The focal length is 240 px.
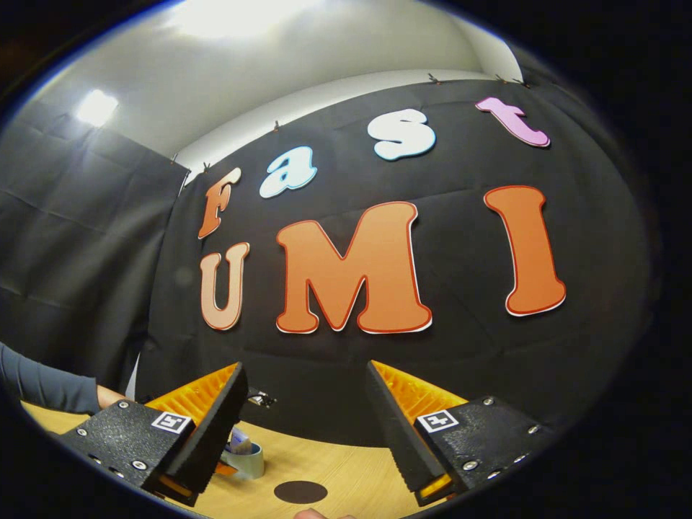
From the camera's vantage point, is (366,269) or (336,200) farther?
(336,200)

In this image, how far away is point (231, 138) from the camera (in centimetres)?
156.5

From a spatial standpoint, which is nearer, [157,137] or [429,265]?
[429,265]

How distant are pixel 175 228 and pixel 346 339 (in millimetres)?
958

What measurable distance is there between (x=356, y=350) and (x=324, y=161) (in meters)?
0.585

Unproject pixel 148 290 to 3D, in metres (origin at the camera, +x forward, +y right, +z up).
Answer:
(0.700, -0.826, -0.148)

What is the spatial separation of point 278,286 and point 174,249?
25.76 inches

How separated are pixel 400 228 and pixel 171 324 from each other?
0.888m

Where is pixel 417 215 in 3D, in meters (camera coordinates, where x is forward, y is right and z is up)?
(0.450, 0.148, 0.102)

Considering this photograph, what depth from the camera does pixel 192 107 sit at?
4.668ft

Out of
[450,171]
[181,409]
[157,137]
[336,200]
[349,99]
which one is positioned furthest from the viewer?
[157,137]

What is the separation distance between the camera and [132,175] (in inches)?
27.37

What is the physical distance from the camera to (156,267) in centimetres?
76.5

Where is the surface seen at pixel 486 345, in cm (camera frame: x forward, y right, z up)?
(32.6, 25.9, -16.5)

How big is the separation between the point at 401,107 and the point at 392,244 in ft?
1.821

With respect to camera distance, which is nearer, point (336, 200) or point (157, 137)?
point (336, 200)

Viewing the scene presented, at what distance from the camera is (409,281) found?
0.413m

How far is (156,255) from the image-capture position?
2.554ft

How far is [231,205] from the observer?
0.767 metres

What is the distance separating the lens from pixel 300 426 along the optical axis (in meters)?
0.414

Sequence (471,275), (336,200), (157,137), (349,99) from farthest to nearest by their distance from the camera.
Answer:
(157,137)
(349,99)
(336,200)
(471,275)

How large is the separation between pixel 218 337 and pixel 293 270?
37.1 cm

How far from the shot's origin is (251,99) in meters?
1.602
